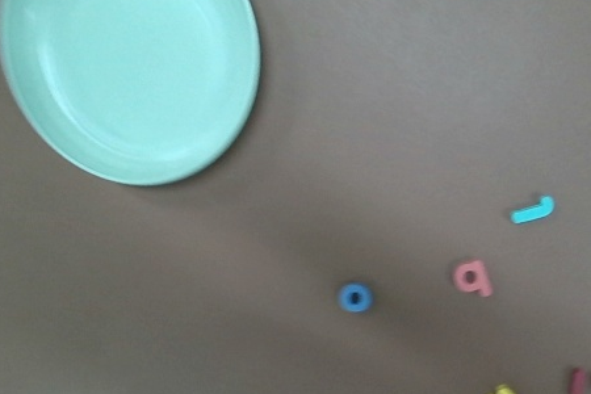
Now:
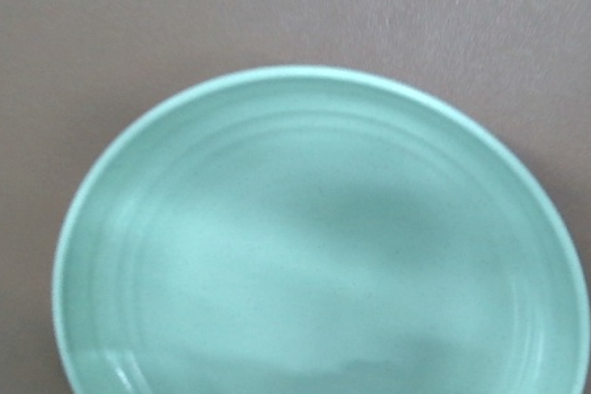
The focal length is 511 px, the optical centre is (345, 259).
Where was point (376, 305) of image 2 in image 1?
[171, 48]
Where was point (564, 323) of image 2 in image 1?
[249, 63]
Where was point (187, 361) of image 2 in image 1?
[69, 62]
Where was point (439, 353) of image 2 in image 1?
[198, 82]
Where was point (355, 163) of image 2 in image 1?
out of view
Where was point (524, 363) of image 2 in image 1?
[234, 89]
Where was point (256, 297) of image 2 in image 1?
[112, 32]
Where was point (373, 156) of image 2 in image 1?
out of view
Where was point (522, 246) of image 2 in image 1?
[237, 23]
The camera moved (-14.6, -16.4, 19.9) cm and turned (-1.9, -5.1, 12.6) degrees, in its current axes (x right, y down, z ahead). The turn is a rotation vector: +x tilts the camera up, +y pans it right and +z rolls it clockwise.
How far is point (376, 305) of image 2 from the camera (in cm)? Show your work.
In image 1: (171, 48)
Lens distortion: small
Corrected for the turn = (171, 48) rotated by (1.9, 5.1, -12.6) degrees = (176, 72)
Parallax in y = 72 - 305 = -233 px
Pixels from centre = 72 - 259 = -187 px
Depth = (focal length * move down - pixels from centre * move ahead) / parallax = (511 * (-16.4) - (-187) * 19.9) / (-233) = (-8380.4 - (-3721.3)) / (-233) = -4659.1 / (-233) = 20.0 cm
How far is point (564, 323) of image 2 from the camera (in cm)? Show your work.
In image 1: (249, 63)
Lens distortion: small
Corrected for the turn = (249, 63) rotated by (1.9, 5.1, -12.6) degrees = (252, 68)
Parallax in x = 252 - 564 = -312 px
Pixels from centre = 252 - 345 = -93 px
Depth = (focal length * move right - pixels from centre * move ahead) / parallax = (511 * (-14.6) - (-93) * 19.9) / (-312) = (-7460.6 - (-1850.7)) / (-312) = -5609.9 / (-312) = 18.0 cm
